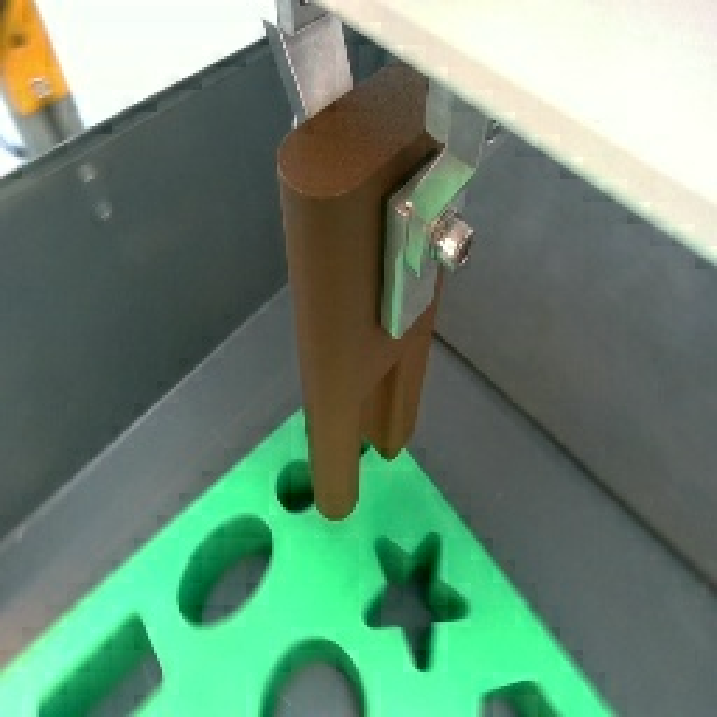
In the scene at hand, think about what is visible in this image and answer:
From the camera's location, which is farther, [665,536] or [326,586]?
[665,536]

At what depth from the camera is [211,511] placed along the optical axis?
25.6cm

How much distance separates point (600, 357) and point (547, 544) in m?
0.109

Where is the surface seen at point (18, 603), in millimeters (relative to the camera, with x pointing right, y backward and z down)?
(-211, -275, 117)

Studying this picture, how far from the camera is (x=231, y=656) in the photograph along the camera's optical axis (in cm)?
22.1

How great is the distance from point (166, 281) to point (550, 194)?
0.294 m

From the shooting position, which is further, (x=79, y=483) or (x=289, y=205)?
(x=79, y=483)

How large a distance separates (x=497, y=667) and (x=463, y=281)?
0.224 meters

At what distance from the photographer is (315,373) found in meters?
0.146

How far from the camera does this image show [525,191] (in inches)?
13.39

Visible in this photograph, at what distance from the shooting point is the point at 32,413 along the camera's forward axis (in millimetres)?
282

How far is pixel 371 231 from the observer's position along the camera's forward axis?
0.391ft

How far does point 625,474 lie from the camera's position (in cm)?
31.1

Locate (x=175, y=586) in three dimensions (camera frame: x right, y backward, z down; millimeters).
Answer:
(-95, -236, 93)

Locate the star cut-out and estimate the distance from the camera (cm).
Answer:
[415,597], 28.0 cm

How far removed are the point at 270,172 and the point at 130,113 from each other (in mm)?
113

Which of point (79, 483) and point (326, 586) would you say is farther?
point (79, 483)

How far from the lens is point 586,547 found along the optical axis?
30.3 centimetres
